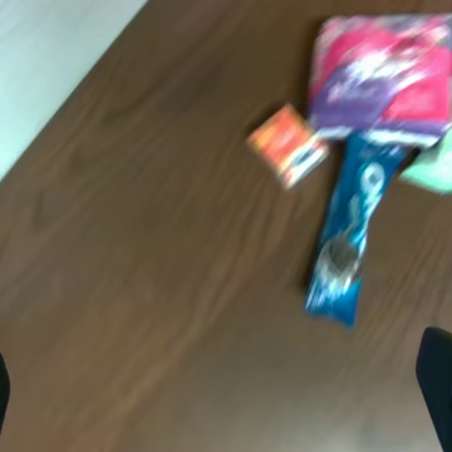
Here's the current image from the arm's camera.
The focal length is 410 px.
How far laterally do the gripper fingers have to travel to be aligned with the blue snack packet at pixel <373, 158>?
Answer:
Best guess: 177 millimeters right.
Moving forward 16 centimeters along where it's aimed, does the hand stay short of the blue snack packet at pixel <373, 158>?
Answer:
Yes.
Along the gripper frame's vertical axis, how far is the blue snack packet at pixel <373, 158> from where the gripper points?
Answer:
It's 42 millimeters down.
